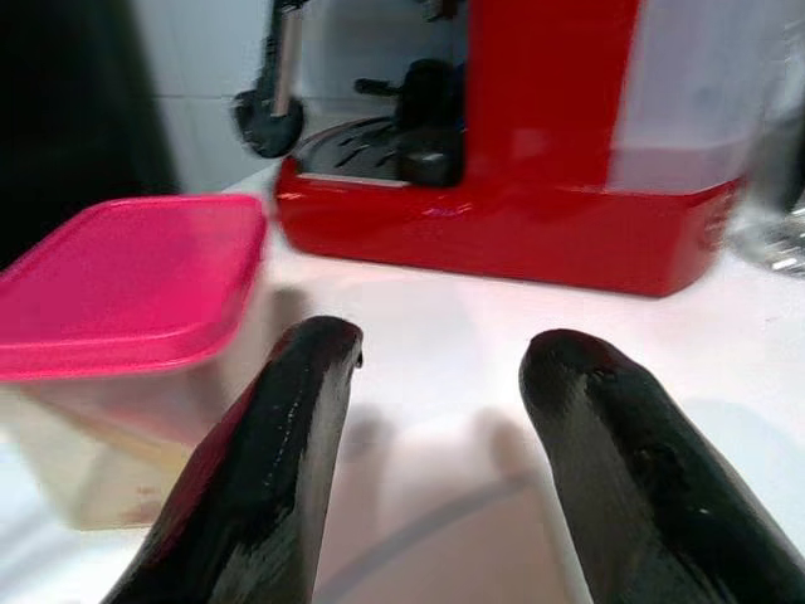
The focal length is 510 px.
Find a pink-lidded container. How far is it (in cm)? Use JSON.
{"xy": [135, 317], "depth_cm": 12.1}
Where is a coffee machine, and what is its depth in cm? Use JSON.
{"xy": [574, 156], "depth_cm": 23.1}
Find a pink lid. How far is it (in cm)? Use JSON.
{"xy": [138, 286], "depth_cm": 13.2}
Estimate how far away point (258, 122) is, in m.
0.320
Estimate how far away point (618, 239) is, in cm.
24.3
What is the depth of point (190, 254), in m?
0.150
